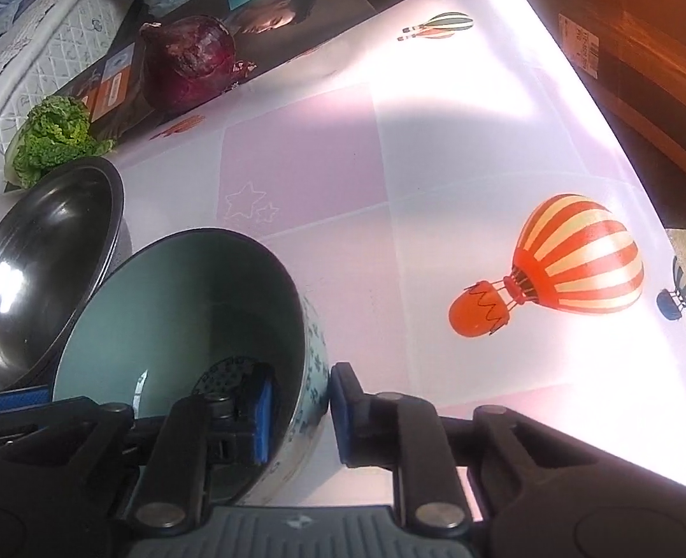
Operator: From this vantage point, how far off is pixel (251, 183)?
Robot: About 26.6 cm
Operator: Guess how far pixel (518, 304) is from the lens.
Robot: About 17.6 cm
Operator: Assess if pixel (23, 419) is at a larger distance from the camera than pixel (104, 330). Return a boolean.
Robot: False
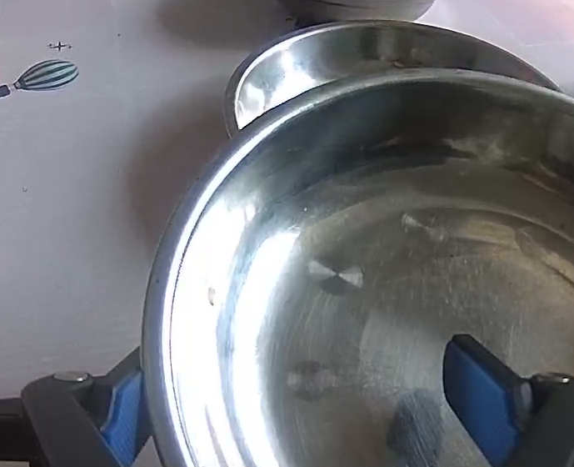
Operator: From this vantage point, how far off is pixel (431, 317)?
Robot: About 18.0 cm
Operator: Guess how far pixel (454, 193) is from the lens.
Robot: About 20.0 cm
